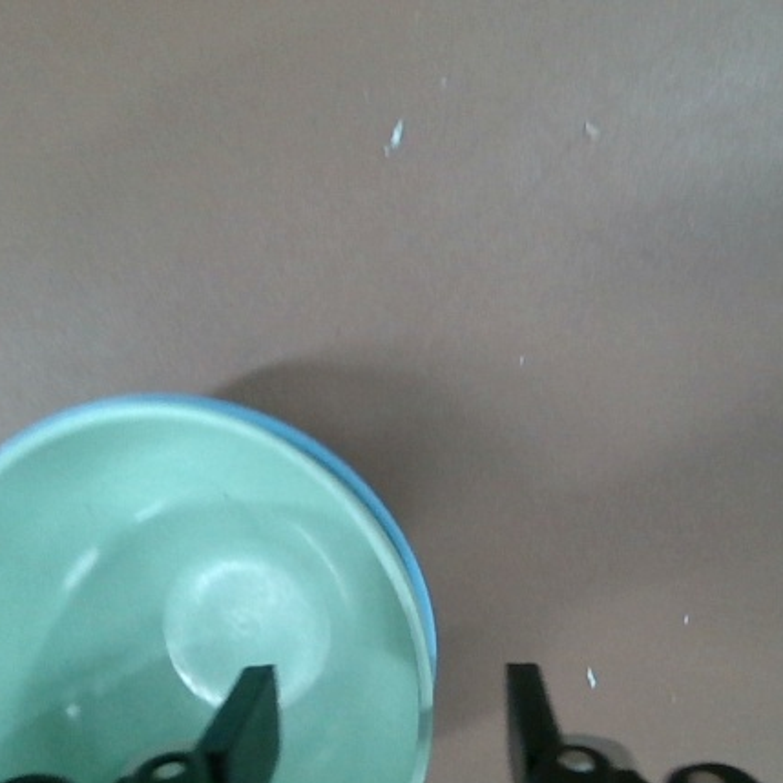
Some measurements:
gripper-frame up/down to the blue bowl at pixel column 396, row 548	up 3.2cm
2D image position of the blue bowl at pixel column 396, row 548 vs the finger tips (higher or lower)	higher
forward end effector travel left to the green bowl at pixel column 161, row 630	5.3cm
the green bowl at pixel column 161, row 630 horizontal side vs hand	left
